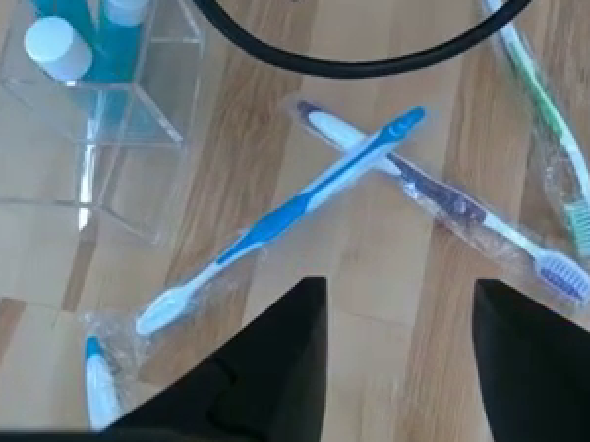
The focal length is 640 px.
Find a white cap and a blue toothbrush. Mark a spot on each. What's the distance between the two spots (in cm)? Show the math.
White cap: at (58, 52), depth ~ 27.8 cm
Blue toothbrush: at (172, 303), depth ~ 32.1 cm
Difference in the image plane ~ 12.4 cm
Depth difference = 32.1 - 27.8 = 4.3 cm
Total distance = sqrt(difference in the image plane**2 + depth difference**2) = sqrt(12.4**2 + 4.3**2) = 13.1 cm
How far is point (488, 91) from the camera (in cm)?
35.8
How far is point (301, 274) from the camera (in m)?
0.34
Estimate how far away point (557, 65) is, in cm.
36.0
